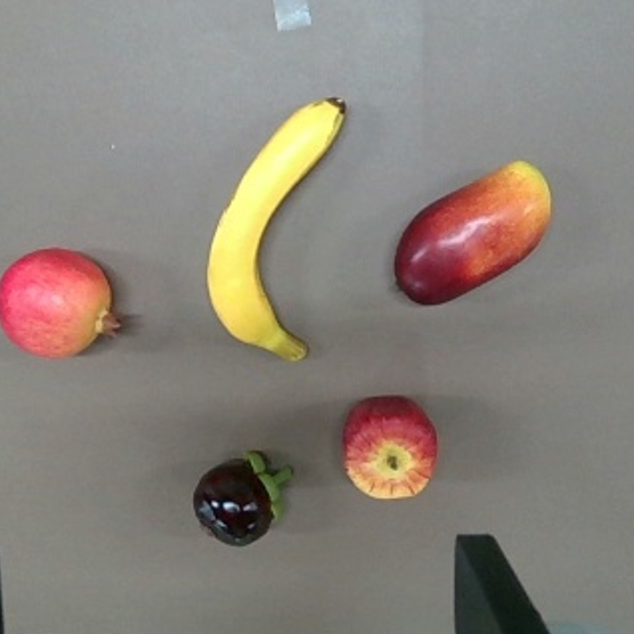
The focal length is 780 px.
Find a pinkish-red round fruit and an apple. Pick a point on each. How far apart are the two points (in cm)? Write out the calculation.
Pinkish-red round fruit: at (56, 294), depth ≈ 52.0 cm
Apple: at (387, 435), depth ≈ 52.6 cm
Difference across the image ≈ 24.4 cm
Depth difference = 52.6 − 52.0 = 0.6 cm
Straight-line distance = √(difference across the image² + depth difference²) = √(24.4² + 0.6²) = 24.4 cm
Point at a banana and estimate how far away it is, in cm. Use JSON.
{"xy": [300, 144], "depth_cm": 52.2}
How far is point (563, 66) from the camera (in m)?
0.537
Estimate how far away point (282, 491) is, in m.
0.598
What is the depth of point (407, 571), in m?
0.601
